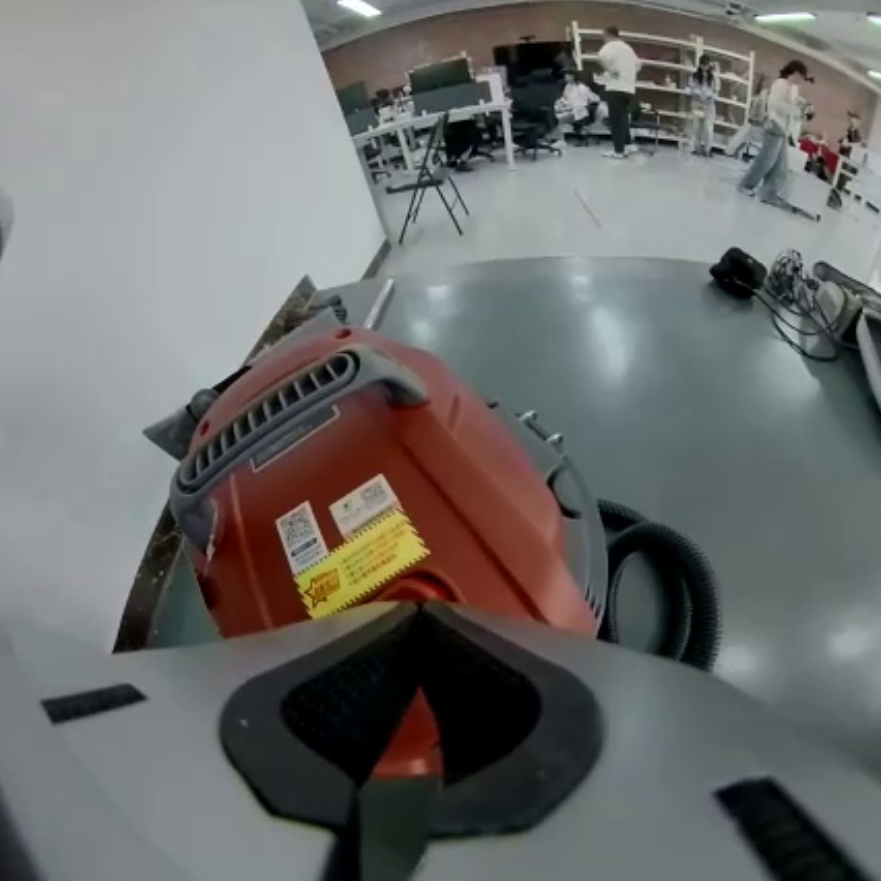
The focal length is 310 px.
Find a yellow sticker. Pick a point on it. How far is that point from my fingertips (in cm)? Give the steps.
Where the fingertips would meet: at (408, 597), depth ≈ 10.7 cm
Yellow sticker: at (379, 553), depth ≈ 13.5 cm
Ahead = object depth − fingertip depth = 13.5 − 10.7 = 2.8 cm
Right of the fingertips ≈ -1.5 cm
Down from the fingertips ≈ -0.7 cm
Straight-line distance = √(ahead² + right² + down²) = √(2.8² + (-1.5)² + (-0.7)²) = 3.3 cm
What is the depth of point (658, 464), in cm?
53.7
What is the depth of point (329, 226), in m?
1.323
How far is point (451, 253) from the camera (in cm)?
180.5
